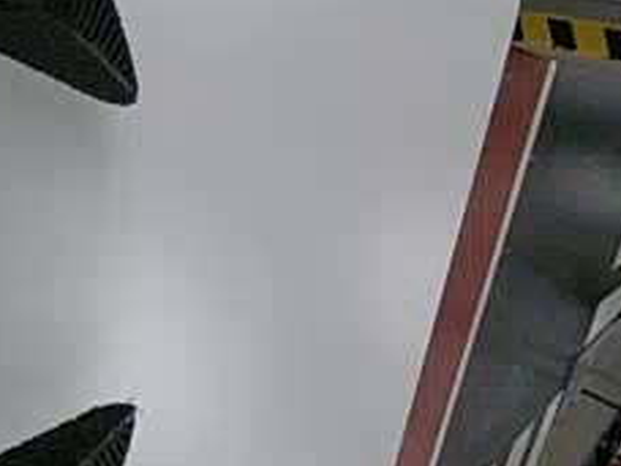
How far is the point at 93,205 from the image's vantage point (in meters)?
0.253

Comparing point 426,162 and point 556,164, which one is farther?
point 556,164

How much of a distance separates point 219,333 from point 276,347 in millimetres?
57

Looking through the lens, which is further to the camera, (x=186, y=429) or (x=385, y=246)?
(x=385, y=246)

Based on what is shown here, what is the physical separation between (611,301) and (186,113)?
23.778 ft

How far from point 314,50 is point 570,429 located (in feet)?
25.185

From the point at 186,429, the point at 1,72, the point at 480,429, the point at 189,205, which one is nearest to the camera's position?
the point at 1,72

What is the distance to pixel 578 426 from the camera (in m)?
7.259

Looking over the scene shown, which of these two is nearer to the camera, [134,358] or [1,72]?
[1,72]

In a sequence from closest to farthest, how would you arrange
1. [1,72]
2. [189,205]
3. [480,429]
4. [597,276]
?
[1,72] < [189,205] < [480,429] < [597,276]

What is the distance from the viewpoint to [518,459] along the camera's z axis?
525.3 centimetres

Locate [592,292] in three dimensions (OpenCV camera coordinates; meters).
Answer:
(2.709, 0.575, 5.396)

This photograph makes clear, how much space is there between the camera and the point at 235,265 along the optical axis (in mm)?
330

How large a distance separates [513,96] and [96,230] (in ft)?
8.502

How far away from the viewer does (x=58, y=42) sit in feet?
0.532

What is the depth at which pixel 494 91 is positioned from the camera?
50.1 cm

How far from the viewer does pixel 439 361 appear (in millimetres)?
2935

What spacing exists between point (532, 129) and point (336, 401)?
2.714 meters

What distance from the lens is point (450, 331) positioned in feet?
9.562

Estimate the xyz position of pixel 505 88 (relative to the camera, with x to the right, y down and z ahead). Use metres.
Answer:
(0.839, -0.620, 2.479)

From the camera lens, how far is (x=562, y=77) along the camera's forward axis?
296.0 centimetres

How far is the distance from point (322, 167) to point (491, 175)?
247.7 centimetres

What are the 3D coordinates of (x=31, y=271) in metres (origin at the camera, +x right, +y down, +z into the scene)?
(-0.108, 0.015, 0.242)
